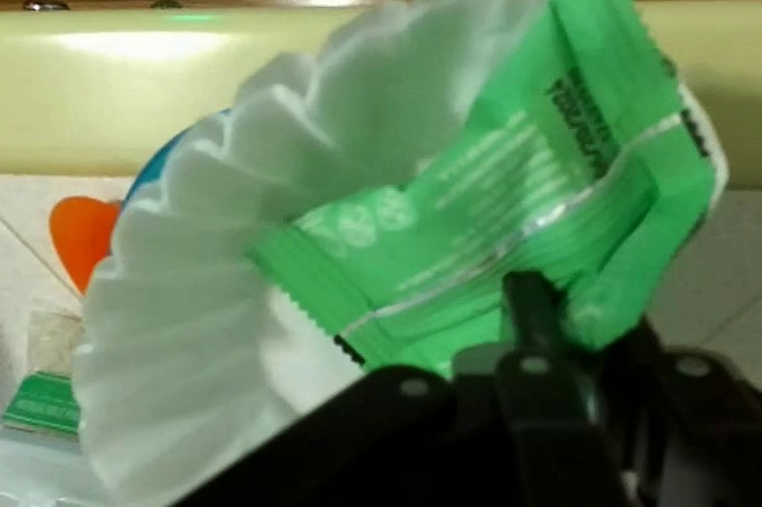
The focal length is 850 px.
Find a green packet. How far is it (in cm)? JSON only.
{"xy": [572, 186], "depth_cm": 15.6}
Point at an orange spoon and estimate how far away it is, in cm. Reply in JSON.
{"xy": [81, 220], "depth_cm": 28.3}
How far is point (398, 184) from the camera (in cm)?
18.0
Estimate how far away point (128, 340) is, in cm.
18.5
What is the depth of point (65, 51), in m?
0.280
